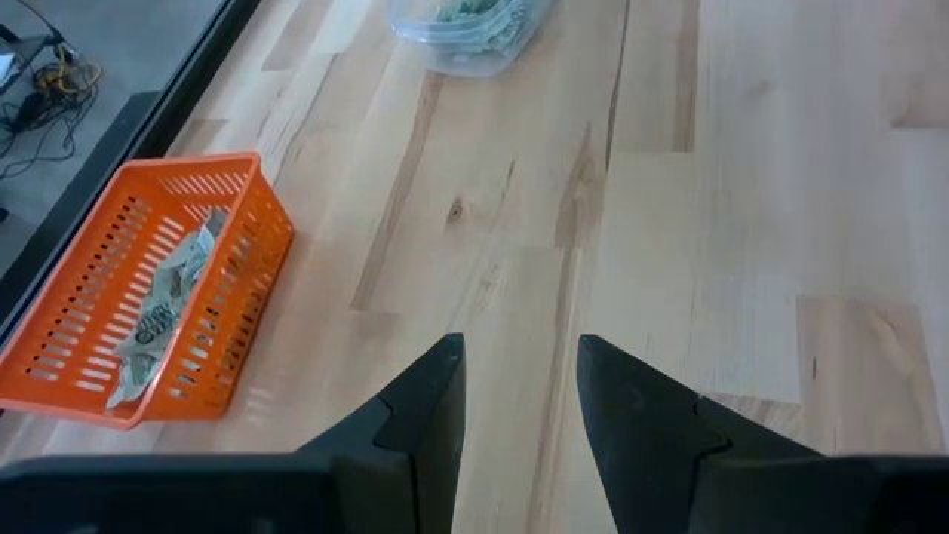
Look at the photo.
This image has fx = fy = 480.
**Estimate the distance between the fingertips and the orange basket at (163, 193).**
11.9 in.

